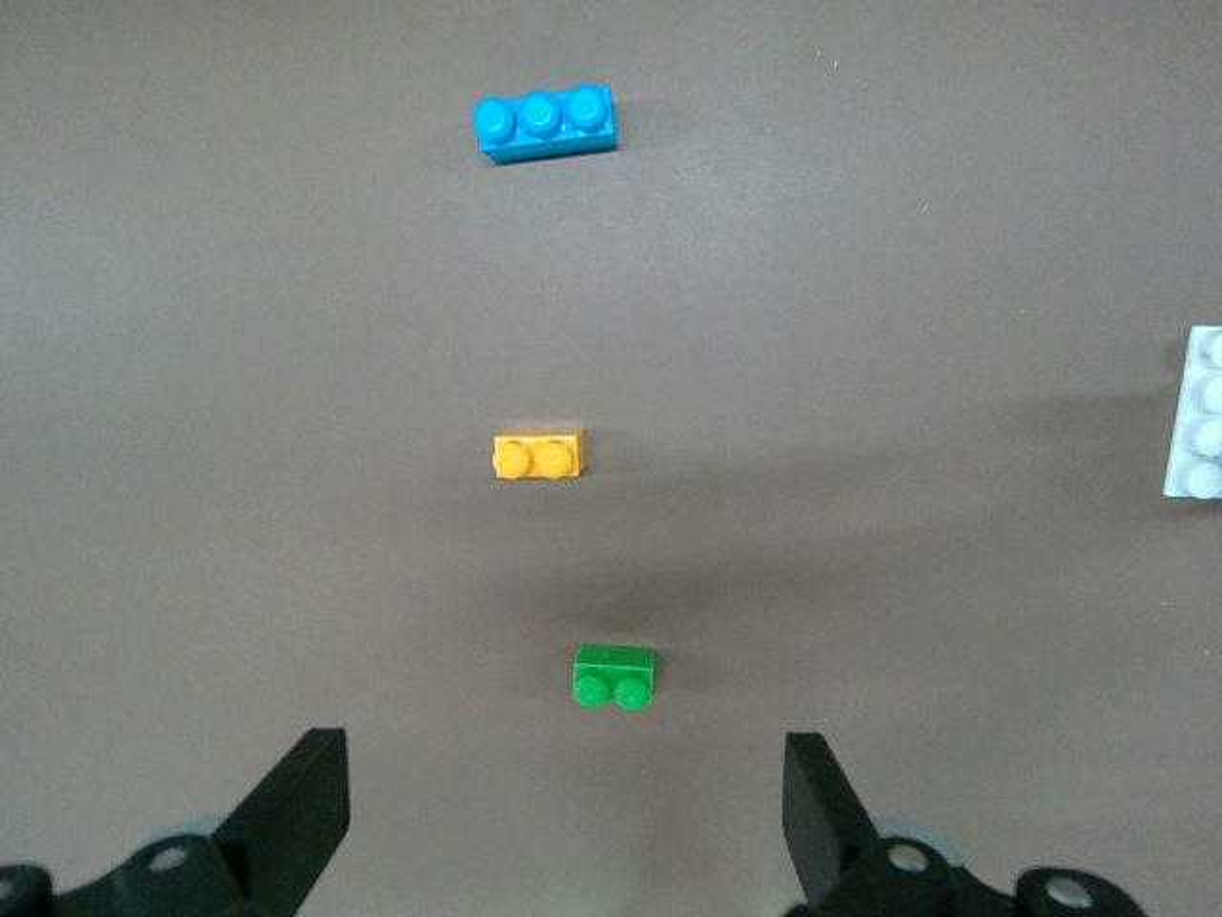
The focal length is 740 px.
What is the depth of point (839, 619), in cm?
59.7
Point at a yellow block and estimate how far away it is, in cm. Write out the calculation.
Position in the image: (524, 453)
Edges: (493, 454), (583, 454)
Apparent size = 583 - 493 = 90 px
Physical size: about 6.6 cm
Depth = focal length * physical size / apparent size = 740 * 6.6 / 90 = 54.3 cm
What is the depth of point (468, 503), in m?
0.601
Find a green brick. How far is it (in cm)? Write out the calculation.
Position in the image: (608, 673)
Edges: (573, 674), (653, 679)
Apparent size = sqrt((653 - 573)^2 + (679 - 674)^2) = 80 px
Physical size: about 6.3 cm
Depth = focal length * physical size / apparent size = 740 * 6.3 / 80 = 58.3 cm
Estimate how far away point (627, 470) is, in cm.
58.5
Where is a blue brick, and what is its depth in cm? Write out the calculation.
Position in the image: (537, 125)
Edges: (477, 132), (613, 115)
Apparent size = sqrt((613 - 477)^2 + (132 - 115)^2) = 137 px
Physical size: about 9.4 cm
Depth = focal length * physical size / apparent size = 740 * 9.4 / 137 = 50.8 cm
